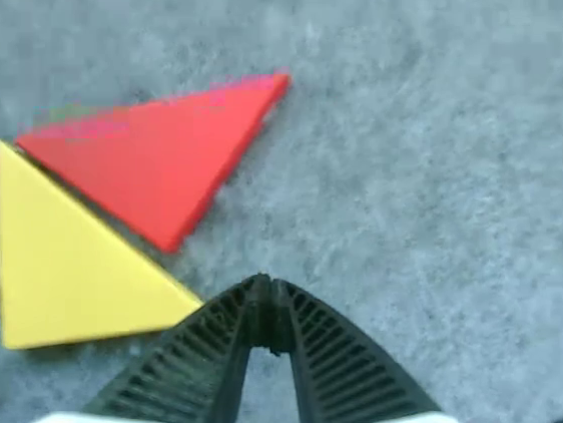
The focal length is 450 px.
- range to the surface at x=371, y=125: 6 inches
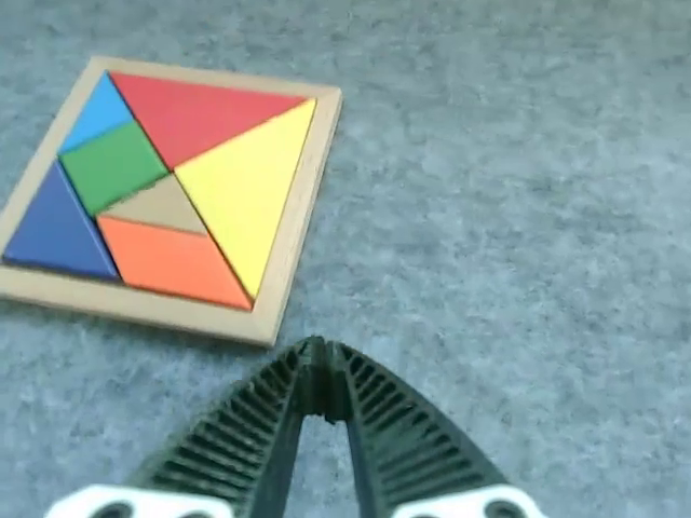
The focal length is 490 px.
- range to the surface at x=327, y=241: 8 inches
